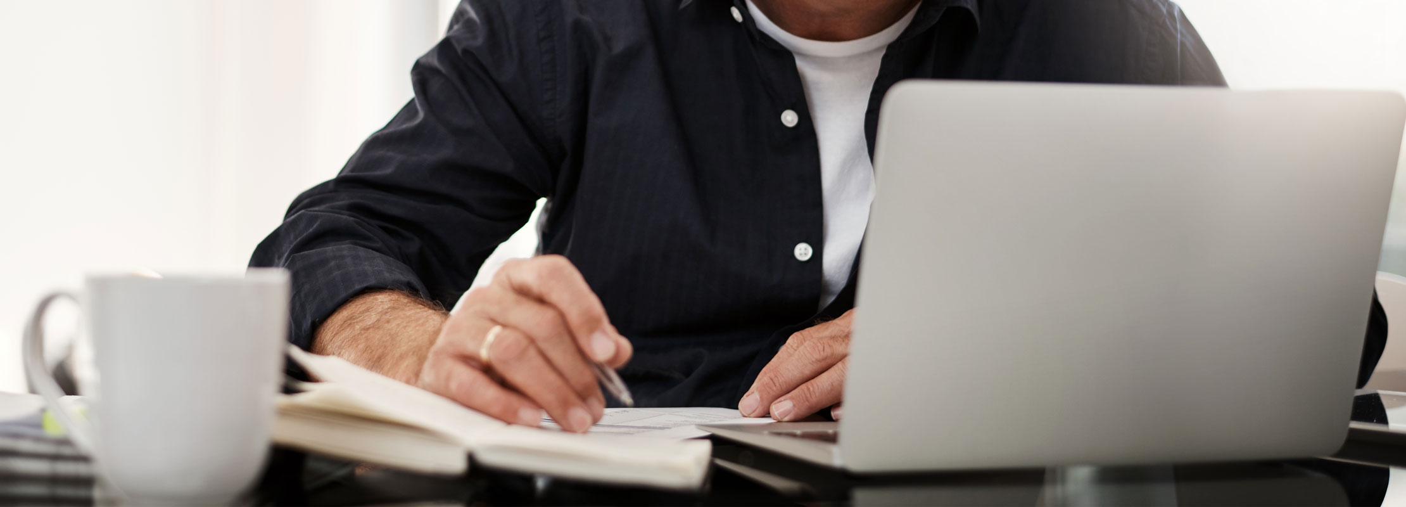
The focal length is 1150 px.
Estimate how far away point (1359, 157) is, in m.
0.634
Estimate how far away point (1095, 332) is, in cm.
59.6
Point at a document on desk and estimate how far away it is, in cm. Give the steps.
Position in the image: (662, 421)
Opposite edges: (541, 424), (769, 419)
Apparent span = √((769 - 541)² + (424 - 419)²) = 228 px
Physical span ≈ 15.8 cm
Depth = focal length × physical span / apparent span = 1150 × 15.8 / 228 = 79.7 cm
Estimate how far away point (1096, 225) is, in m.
0.578
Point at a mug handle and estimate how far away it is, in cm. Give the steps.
Position in the image: (47, 376)
Opposite edges: (34, 308), (79, 450)
Apparent span = √((79 - 34)² + (450 - 308)²) = 149 px
Physical span ≈ 6.9 cm
Depth = focal length × physical span / apparent span = 1150 × 6.9 / 149 = 53.3 cm
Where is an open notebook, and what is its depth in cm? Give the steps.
Position in the image: (463, 431)
Opposite edges: (282, 402), (703, 473)
Apparent span = √((703 - 282)² + (473 - 402)²) = 427 px
Physical span ≈ 21.0 cm
Depth = focal length × physical span / apparent span = 1150 × 21.0 / 427 = 56.6 cm
